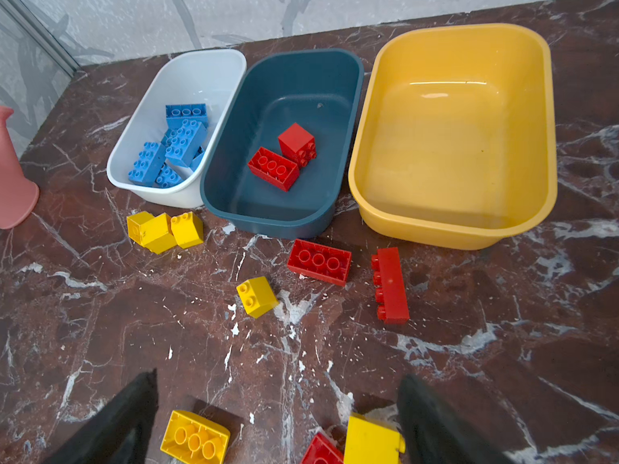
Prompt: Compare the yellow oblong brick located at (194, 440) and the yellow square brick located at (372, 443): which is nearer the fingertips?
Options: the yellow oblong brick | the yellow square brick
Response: the yellow square brick

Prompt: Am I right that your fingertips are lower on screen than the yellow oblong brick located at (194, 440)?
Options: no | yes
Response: no

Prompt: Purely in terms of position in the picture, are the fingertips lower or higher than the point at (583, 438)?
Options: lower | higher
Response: higher

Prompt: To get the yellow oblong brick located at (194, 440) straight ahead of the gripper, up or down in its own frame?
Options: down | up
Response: down

